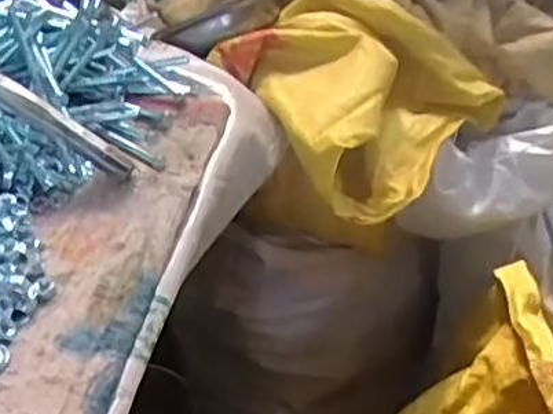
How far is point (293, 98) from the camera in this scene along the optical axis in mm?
628

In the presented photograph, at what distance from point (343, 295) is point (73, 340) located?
0.455m

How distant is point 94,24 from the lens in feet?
1.998

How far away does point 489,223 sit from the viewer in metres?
0.749

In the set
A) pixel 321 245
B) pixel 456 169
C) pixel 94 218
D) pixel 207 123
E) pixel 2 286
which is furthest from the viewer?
pixel 321 245

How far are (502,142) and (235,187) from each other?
303mm

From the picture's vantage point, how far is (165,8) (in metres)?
0.859

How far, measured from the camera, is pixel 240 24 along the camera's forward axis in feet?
2.285

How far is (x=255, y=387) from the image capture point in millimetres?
860

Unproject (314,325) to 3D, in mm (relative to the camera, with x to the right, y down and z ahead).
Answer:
(40, 128, 852)

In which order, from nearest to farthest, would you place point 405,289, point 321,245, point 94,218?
point 94,218 → point 321,245 → point 405,289

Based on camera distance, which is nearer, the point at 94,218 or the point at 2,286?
the point at 2,286

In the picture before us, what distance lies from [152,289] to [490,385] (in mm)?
314

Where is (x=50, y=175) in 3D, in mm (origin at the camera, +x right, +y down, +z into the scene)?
(-160, -22, 532)

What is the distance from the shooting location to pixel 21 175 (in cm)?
52.6

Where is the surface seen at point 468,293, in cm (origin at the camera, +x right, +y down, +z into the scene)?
(21.5, 9.6, 89.3)

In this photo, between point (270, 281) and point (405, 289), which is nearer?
point (270, 281)

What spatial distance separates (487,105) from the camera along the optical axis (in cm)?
74.8

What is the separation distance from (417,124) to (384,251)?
165mm

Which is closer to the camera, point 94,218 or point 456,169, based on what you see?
point 94,218

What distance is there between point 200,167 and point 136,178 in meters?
0.054

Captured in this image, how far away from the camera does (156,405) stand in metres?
0.993

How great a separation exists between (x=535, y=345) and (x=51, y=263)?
0.356m
